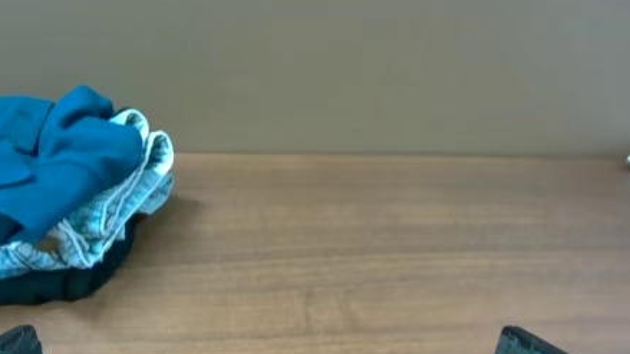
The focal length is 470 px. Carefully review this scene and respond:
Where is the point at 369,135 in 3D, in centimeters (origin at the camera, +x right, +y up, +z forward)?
(7.4, 5.8, 66.3)

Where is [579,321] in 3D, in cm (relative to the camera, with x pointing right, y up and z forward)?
(22.1, -12.2, 40.9)

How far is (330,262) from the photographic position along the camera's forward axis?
0.438 metres

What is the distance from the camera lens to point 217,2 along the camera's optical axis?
53.7 cm

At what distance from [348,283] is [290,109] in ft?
0.924

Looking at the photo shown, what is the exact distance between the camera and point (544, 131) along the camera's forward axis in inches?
28.24

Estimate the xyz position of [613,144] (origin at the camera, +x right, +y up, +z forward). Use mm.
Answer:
(455, 50, 755)

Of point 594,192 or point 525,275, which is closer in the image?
point 525,275

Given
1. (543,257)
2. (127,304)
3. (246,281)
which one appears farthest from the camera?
(543,257)

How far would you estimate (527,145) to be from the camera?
724mm

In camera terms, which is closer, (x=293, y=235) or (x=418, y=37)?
(x=293, y=235)

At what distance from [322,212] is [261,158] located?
0.477 feet

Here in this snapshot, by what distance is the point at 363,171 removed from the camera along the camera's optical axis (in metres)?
0.625

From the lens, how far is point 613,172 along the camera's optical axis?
714 millimetres

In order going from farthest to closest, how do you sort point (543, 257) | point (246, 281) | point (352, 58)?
point (352, 58) > point (543, 257) > point (246, 281)

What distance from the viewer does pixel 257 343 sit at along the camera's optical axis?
1.117 ft

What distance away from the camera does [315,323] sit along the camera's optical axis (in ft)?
1.203

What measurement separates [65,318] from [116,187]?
0.110 metres

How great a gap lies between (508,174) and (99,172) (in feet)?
1.764

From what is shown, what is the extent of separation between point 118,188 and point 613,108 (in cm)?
70.1

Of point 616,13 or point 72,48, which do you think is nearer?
point 72,48

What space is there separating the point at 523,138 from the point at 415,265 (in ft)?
1.200

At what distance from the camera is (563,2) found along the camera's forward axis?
624mm
